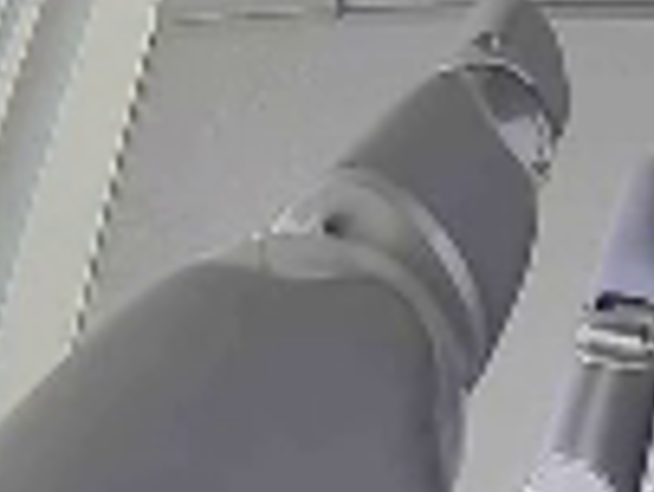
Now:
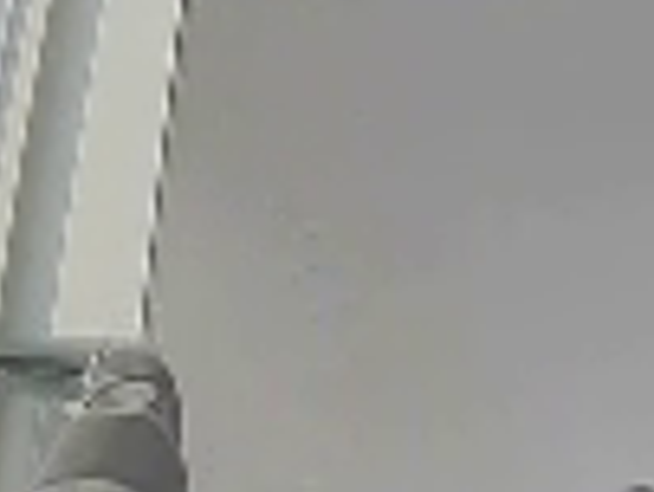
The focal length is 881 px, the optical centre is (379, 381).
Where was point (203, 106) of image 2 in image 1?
[134, 235]
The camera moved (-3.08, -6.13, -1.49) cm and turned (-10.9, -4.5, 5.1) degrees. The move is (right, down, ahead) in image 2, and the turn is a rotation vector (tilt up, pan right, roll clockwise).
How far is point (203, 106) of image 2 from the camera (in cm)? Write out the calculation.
Same point in image 1: (134, 235)
Lens distortion: too large to triangulate
Depth ≈ 126.1 cm
